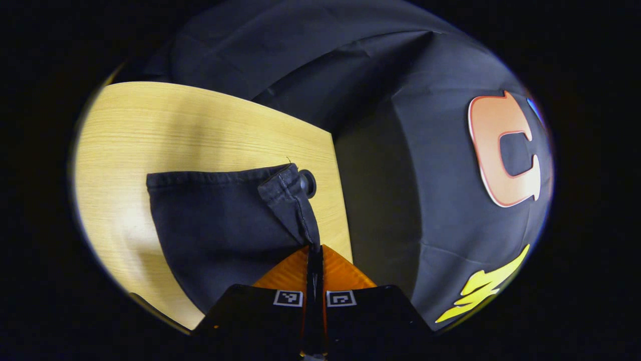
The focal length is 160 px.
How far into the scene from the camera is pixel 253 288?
6.3cm

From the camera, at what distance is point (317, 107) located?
396 mm

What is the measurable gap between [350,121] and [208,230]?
36.6 centimetres

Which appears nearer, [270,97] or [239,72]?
[239,72]

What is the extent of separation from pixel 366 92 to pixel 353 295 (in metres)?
0.405

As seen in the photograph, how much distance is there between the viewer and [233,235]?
143 mm

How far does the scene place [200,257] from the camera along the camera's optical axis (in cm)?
10.7

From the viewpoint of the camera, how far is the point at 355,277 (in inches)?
3.42

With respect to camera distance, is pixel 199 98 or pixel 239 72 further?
pixel 239 72

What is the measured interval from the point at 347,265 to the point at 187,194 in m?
0.160

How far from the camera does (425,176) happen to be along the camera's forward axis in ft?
0.806

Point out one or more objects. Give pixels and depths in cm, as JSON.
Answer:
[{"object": "light wooden table", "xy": [201, 130], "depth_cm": 13.7}]

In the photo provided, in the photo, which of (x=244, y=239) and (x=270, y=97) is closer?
(x=244, y=239)

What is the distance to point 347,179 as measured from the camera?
369mm

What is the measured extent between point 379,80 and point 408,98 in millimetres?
94

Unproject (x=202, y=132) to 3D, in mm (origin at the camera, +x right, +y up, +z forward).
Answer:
(-135, 68, 139)

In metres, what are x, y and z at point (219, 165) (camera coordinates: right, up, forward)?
(-0.114, 0.024, 0.156)

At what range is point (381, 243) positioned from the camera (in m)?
0.305
